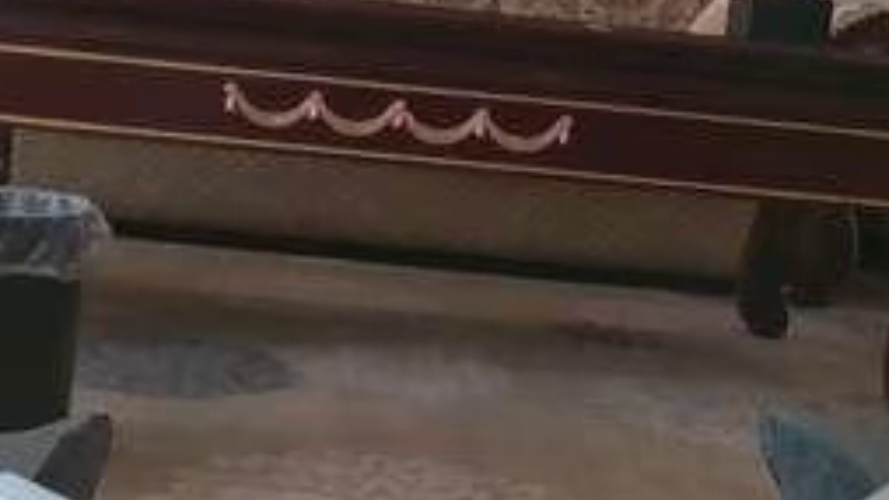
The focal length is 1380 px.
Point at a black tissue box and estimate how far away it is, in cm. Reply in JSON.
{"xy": [764, 19], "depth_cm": 191.9}
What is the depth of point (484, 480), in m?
1.46
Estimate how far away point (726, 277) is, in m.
2.97
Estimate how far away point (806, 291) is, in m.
2.97
